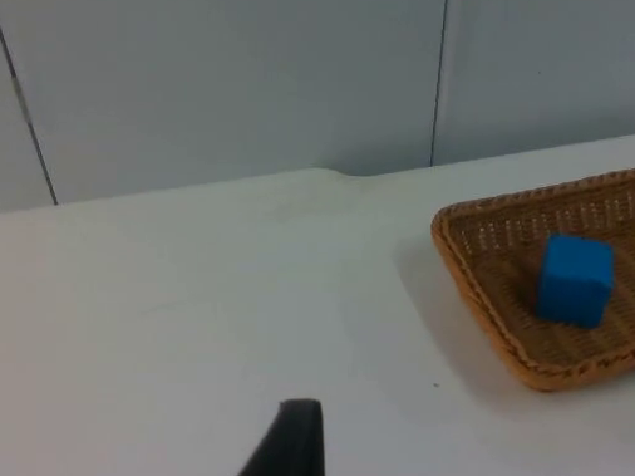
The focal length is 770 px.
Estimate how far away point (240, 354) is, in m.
0.631
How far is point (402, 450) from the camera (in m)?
0.562
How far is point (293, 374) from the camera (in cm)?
61.5
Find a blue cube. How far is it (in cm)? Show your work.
Pixel: (576, 284)
Edge pixels: (568, 322), (584, 239)
Span in the image = √((584 - 568)² + (322 - 239)²) = 85 px
Real span ≈ 6.8 cm
Distance = focal length × real span / span in the image = 770 × 6.8 / 85 = 61.6 cm
